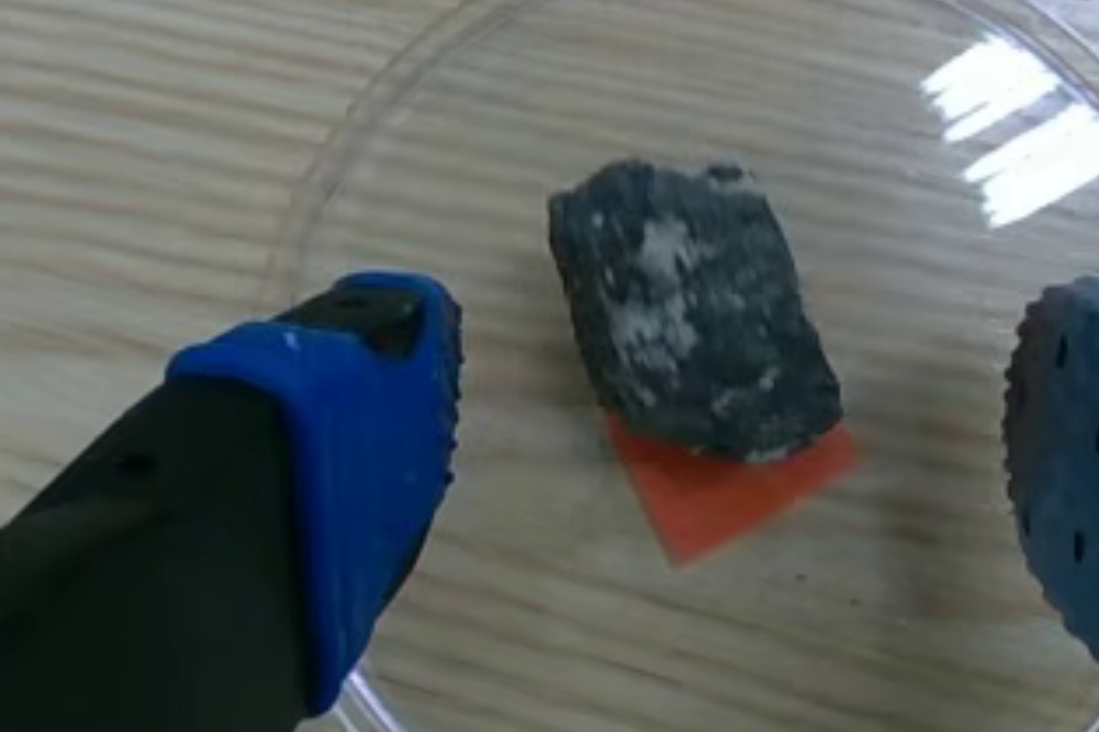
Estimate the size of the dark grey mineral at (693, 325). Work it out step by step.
Real span ~ 2.9 cm
Opposite edges: (634, 158), (743, 464)
Span in the image = sqrt((743 - 634)**2 + (464 - 158)**2) = 325 px
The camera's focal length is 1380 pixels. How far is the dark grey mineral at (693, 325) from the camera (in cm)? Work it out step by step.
Distance = focal length * real span / span in the image = 1380 * 2.9 / 325 = 12.3 cm
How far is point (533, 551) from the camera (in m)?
0.135
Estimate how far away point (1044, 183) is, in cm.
13.3
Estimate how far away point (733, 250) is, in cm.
12.0
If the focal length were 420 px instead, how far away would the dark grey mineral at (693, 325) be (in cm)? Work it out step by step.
Distance = focal length * real span / span in the image = 420 * 2.9 / 325 = 3.7 cm
